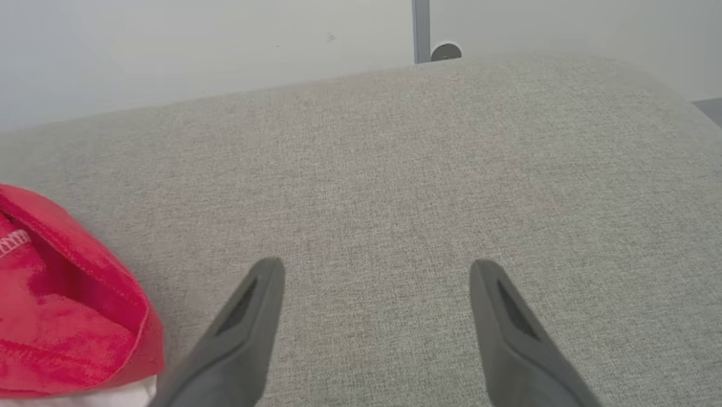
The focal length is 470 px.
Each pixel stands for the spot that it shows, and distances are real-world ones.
The spot at (x=300, y=330) and the spot at (x=338, y=173): distance? The distance is about 11cm.
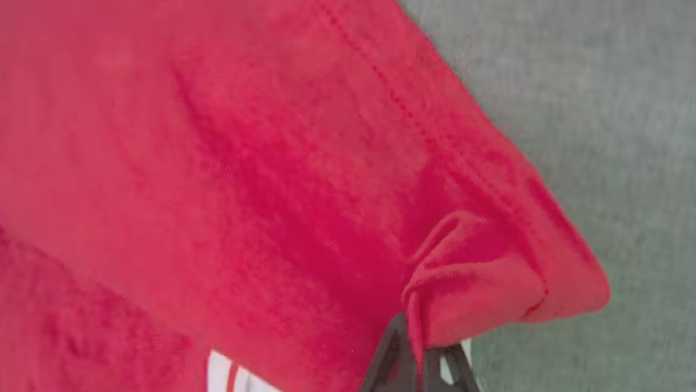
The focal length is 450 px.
The spot at (x=7, y=49) and the spot at (x=436, y=137): distance? The distance is about 14cm.
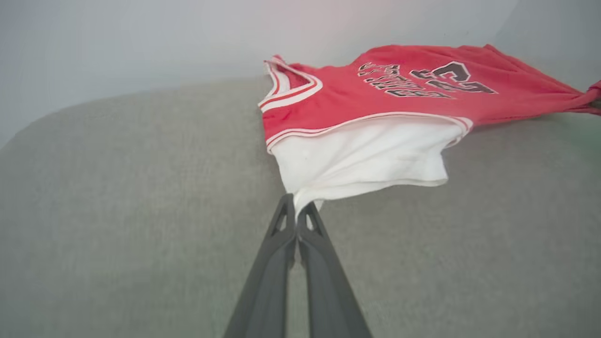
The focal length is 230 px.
The spot at (x=49, y=315) and the spot at (x=379, y=273): distance? The distance is about 26cm.
